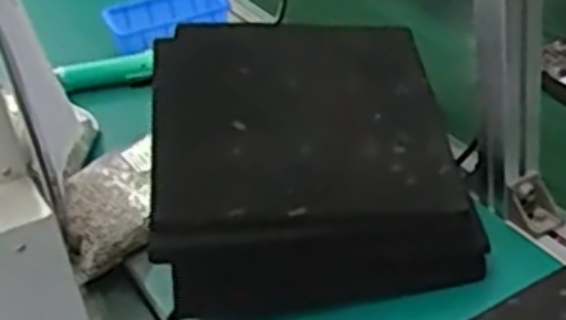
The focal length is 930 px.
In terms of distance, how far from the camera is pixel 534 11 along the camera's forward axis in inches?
29.25

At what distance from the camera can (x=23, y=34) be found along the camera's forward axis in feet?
2.82

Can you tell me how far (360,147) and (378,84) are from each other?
0.09 metres

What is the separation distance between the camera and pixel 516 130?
787 mm

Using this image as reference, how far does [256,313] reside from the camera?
0.74 m

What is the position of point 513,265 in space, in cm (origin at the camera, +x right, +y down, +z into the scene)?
(20.3, 9.3, 79.9)

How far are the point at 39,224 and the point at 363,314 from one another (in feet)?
0.85

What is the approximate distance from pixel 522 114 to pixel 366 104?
0.15 meters

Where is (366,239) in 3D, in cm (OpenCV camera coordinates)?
(6.5, 6.2, 72.2)

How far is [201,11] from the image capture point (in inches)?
51.16

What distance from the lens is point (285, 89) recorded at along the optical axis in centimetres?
87.7

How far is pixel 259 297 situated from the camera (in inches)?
28.86

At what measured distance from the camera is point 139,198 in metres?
0.86

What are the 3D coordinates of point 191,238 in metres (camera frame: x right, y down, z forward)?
(-0.067, 0.059, 0.705)

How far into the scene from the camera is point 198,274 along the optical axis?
0.72 m
